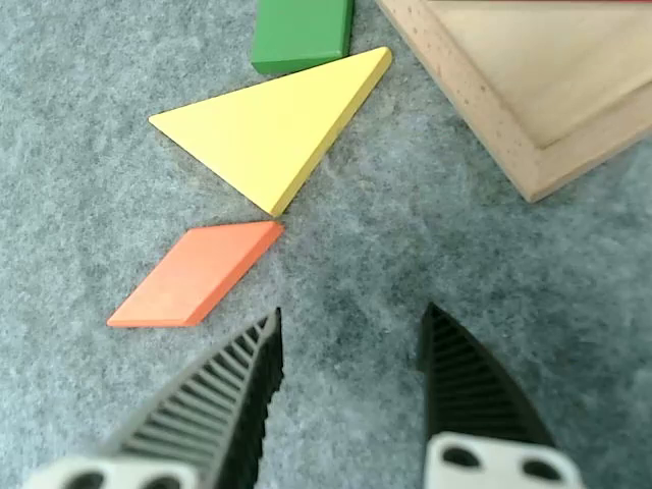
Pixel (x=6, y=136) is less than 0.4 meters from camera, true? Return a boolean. true
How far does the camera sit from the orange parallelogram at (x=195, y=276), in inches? 6.4 inches
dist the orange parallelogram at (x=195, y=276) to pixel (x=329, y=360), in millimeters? 56 millimeters
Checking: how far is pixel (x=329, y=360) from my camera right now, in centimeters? 15.1 centimeters
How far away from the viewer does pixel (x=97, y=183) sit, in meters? 0.196 meters
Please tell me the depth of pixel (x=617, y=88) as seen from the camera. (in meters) 0.135 meters
